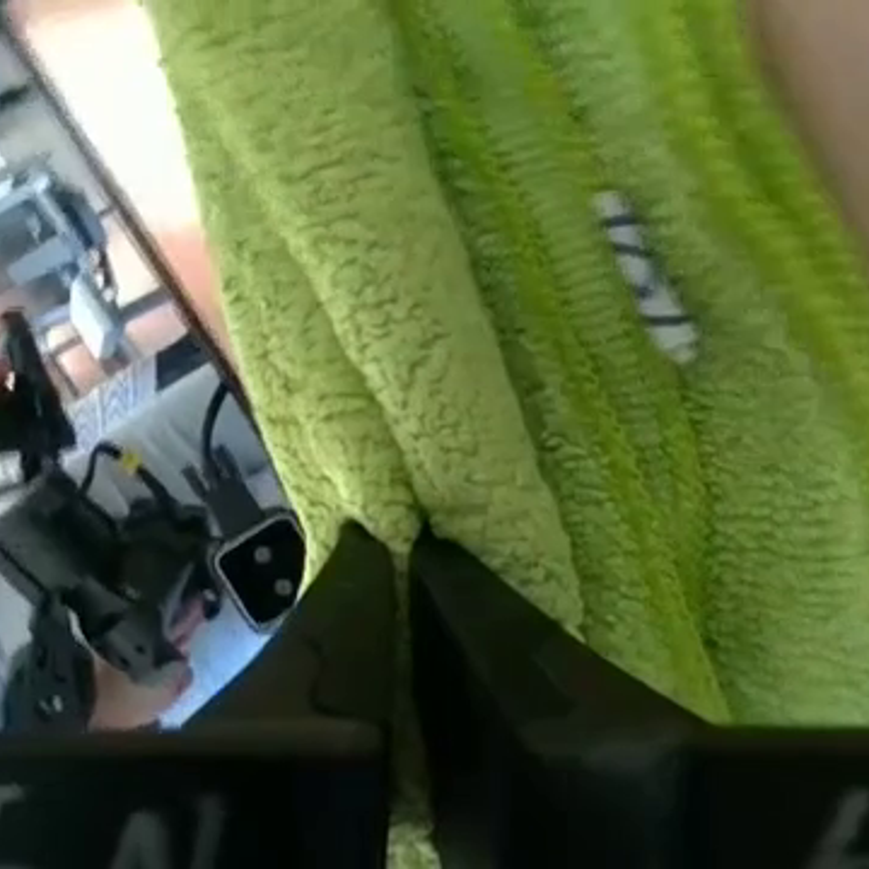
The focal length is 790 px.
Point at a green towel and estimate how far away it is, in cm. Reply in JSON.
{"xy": [703, 503], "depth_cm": 9.3}
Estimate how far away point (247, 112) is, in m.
0.09
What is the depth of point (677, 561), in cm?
9.4
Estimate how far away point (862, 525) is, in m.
0.09
